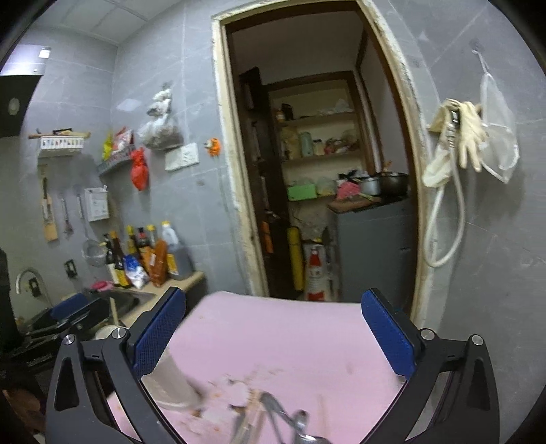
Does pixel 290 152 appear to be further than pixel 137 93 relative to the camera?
Yes

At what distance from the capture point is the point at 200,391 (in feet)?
0.897

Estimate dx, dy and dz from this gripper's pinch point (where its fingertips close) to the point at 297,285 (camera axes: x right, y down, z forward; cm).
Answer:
(24.1, 48.1, 168.9)

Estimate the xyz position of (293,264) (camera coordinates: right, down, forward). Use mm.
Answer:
(199, 322, 1815)

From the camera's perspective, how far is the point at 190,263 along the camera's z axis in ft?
2.948

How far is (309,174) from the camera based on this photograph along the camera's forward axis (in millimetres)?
1993

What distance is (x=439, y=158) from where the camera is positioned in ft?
1.567

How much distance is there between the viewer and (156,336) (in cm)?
7.3

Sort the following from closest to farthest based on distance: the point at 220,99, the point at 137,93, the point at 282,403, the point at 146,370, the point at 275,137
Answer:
the point at 146,370
the point at 282,403
the point at 220,99
the point at 137,93
the point at 275,137

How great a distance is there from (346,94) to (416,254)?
1.751 meters

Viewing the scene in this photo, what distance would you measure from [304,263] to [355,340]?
5.102 ft

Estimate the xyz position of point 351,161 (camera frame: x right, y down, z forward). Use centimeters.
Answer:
(78.8, -64.8, 186.2)

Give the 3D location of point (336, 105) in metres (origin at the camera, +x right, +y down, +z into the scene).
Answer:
(0.634, -1.165, 1.690)

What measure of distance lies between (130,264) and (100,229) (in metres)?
0.300

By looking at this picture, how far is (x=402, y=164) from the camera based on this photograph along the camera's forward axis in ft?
3.599

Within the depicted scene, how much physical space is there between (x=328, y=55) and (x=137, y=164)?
1.916 meters

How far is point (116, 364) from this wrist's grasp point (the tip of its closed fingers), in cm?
10.0

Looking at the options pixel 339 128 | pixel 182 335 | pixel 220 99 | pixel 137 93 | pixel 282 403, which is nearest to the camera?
pixel 282 403

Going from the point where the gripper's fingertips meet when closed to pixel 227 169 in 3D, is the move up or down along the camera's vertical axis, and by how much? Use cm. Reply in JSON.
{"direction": "up", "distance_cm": 25.8}

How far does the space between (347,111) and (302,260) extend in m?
1.474

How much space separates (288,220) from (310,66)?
155.2 centimetres

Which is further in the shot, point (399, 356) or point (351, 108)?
point (351, 108)

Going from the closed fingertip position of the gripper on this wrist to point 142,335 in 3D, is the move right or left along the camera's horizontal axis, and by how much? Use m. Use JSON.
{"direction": "left", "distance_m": 0.053}

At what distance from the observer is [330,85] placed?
5.476 ft

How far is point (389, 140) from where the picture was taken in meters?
1.262

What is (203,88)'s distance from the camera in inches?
27.77

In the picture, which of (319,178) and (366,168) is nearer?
(366,168)
